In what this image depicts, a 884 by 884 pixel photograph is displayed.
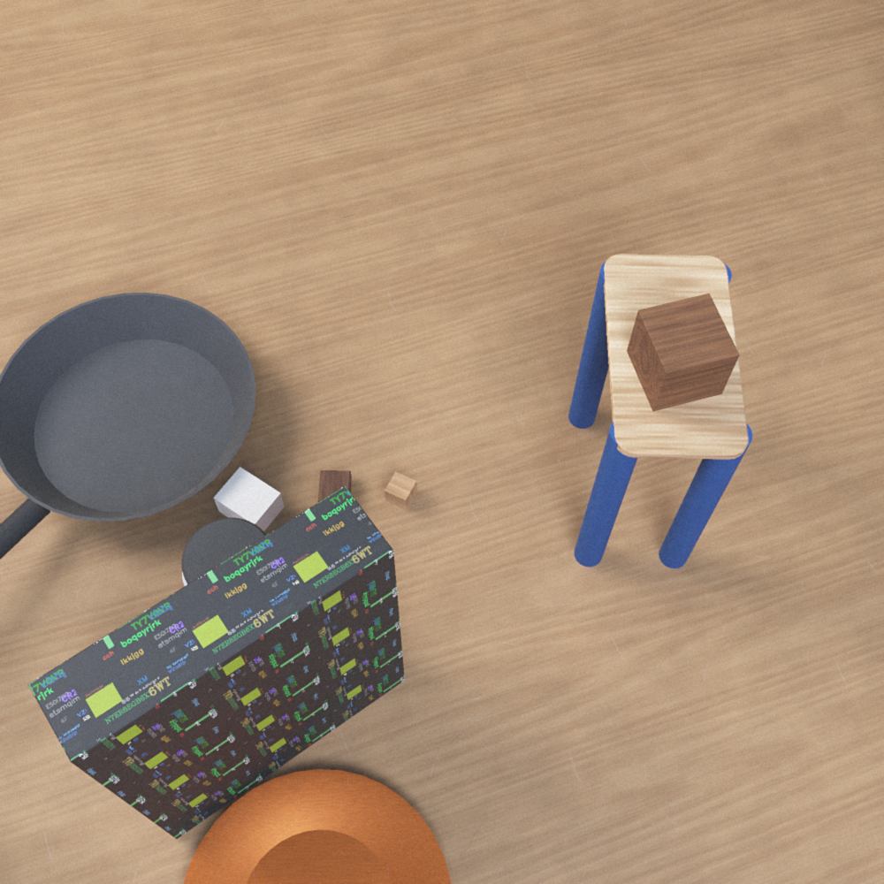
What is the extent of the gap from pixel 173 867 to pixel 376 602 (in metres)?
0.308

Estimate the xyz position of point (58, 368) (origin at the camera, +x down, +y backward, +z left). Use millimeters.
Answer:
(-71, -1061, 368)

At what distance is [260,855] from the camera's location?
860mm

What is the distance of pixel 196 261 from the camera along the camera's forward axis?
113.4 cm

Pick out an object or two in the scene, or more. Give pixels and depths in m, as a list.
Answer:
- block (249, 499): 0.976 m

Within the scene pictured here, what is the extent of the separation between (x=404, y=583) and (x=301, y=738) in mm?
168

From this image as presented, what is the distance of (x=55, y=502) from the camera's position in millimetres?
972

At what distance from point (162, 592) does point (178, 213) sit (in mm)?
422

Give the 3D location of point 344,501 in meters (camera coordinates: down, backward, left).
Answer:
(0.037, -0.690, 0.061)

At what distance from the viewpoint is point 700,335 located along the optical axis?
2.483 feet

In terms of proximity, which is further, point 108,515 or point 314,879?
point 108,515

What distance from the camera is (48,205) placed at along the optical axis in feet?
3.827

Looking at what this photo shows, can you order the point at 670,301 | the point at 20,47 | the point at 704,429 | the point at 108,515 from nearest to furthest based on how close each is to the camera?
the point at 704,429 → the point at 670,301 → the point at 108,515 → the point at 20,47

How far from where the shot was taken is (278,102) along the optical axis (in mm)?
1237

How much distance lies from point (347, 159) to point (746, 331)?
0.461 m

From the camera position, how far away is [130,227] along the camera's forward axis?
115.3 cm

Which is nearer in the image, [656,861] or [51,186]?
[656,861]

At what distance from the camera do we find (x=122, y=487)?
100.8 centimetres
